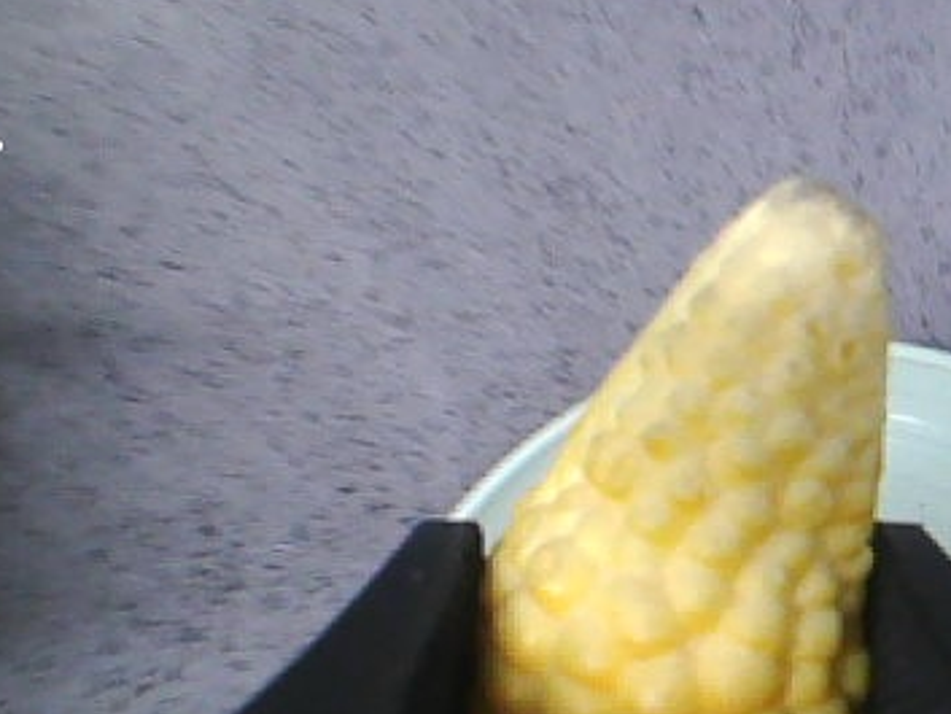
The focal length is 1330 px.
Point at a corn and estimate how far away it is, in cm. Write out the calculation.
Location: (672, 669)
Opposite edges: (492, 560), (857, 615)
Apparent span = √((857 - 492)² + (615 - 560)²) = 369 px
Real span ≈ 3.1 cm
Distance from the camera = focal length · real span / apparent span = 1330 · 3.1 / 369 = 11.2 cm
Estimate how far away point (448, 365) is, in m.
0.32
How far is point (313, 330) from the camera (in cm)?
32.9
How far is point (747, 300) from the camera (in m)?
0.11
